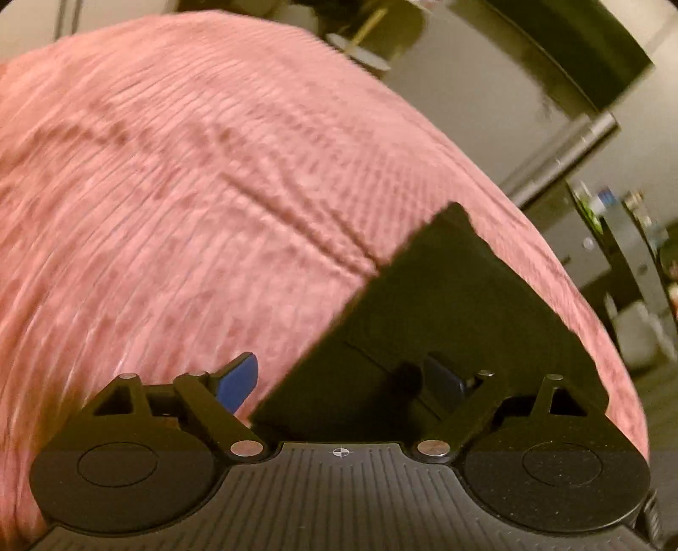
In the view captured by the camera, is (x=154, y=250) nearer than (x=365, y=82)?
Yes

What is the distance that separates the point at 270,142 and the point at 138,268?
0.17 meters

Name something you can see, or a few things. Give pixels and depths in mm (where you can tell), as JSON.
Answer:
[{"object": "pants", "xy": [445, 297]}, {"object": "pink ribbed bedspread", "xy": [170, 191], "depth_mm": 200}]

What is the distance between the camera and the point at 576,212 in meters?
1.15

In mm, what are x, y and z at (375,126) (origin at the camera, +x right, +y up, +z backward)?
(48, 207, -392)

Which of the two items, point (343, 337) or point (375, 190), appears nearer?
point (343, 337)

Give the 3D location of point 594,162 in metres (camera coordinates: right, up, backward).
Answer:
(1.372, 0.637, -1.209)

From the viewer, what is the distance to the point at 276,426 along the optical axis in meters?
0.15

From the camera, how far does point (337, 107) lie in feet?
1.22

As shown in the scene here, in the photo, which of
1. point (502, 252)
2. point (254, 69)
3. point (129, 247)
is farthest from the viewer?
point (502, 252)

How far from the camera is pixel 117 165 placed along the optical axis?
18.2cm

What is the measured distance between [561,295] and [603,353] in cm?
22.6

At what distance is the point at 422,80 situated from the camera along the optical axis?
151.8 centimetres

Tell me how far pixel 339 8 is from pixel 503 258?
164.6cm

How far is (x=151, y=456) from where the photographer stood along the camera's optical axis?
0.05 meters

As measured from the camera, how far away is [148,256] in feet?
0.56

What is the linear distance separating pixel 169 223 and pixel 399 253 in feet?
0.63

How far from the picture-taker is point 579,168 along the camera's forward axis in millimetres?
1162
